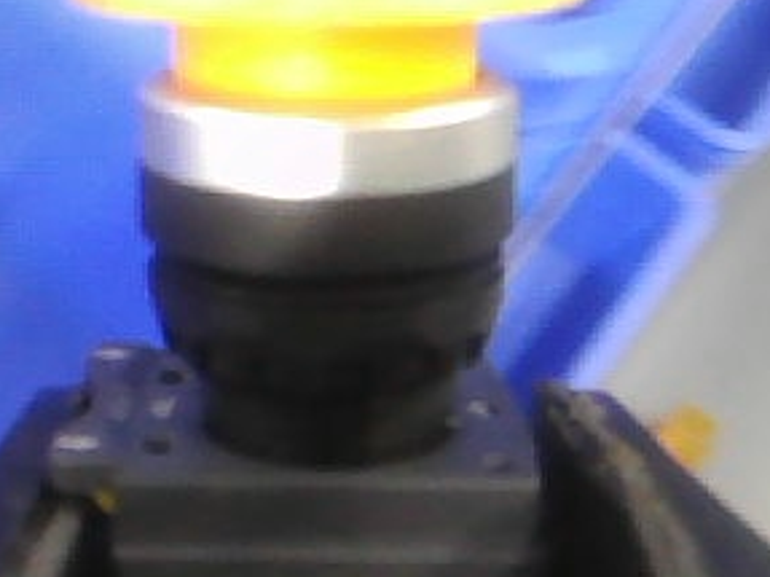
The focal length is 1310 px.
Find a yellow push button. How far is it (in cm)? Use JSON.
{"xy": [296, 12], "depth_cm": 8.4}
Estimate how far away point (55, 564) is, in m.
0.089
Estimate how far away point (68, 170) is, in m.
0.321
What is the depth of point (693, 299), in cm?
103.1
